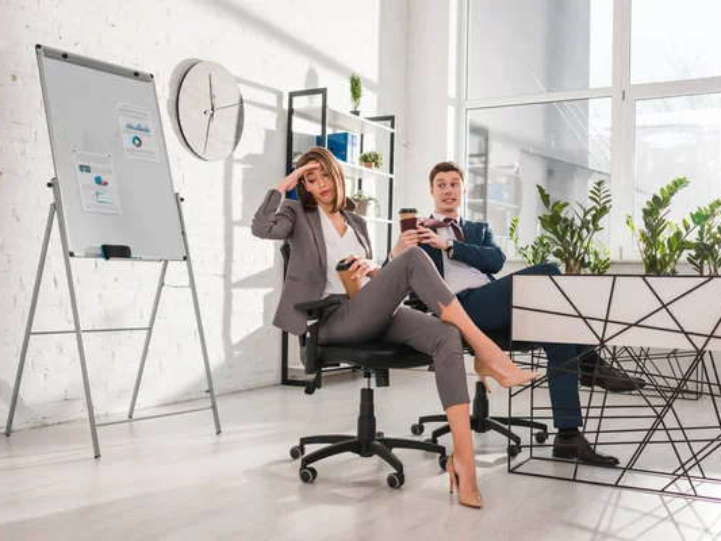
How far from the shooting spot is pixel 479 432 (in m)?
3.04

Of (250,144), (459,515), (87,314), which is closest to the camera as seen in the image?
(459,515)

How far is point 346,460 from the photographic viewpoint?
2.65 metres

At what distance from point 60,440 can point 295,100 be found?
8.36 ft

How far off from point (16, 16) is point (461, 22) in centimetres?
373

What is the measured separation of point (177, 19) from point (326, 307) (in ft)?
6.96

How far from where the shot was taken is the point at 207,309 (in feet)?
13.1

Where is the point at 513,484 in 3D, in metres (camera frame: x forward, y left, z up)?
(2.35, -0.48, -0.68)

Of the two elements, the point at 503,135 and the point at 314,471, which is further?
the point at 503,135

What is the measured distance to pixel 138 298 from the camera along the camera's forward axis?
141 inches

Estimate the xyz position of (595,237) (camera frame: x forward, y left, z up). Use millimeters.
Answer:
(5240, -1662, 234)

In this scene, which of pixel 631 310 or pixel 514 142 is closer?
pixel 631 310

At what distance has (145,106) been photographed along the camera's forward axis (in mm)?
3227

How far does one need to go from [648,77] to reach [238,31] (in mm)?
2868

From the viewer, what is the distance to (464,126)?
586 cm

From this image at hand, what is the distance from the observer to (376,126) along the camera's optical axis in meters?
5.06

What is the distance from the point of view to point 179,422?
130 inches

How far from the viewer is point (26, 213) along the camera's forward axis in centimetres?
305

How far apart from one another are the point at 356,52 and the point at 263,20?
1.02 metres

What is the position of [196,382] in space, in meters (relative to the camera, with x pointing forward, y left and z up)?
(3.91, 0.86, -0.59)

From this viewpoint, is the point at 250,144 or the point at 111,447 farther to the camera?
the point at 250,144

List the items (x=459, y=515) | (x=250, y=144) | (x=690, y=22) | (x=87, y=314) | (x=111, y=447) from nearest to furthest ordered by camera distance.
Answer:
1. (x=459, y=515)
2. (x=111, y=447)
3. (x=87, y=314)
4. (x=250, y=144)
5. (x=690, y=22)

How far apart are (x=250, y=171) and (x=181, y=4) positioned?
966mm
